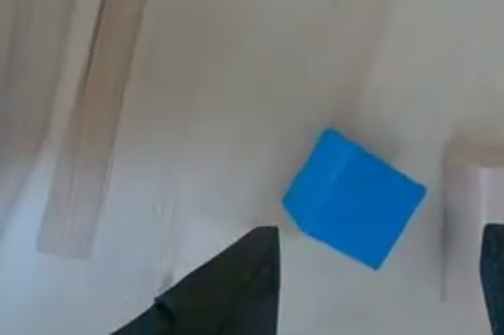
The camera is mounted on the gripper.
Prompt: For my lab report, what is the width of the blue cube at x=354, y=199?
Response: 0.039 meters.

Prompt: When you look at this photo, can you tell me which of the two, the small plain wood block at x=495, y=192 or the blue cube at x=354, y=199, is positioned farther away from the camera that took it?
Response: The small plain wood block.

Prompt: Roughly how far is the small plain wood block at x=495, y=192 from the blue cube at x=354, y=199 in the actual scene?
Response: 0.064 meters.

